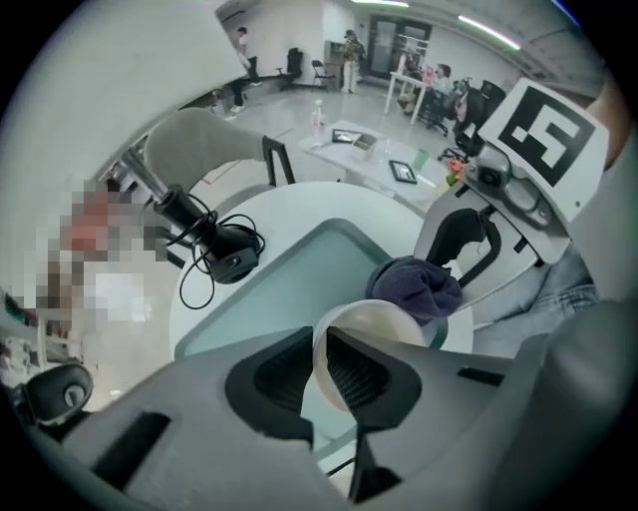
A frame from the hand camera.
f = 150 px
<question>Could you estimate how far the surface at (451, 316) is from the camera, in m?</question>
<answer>0.176 m</answer>
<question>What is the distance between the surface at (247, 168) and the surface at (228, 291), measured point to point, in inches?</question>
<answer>60.3 in</answer>
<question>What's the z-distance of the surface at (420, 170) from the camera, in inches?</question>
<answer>26.3 in</answer>
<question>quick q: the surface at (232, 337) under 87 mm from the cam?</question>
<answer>no</answer>
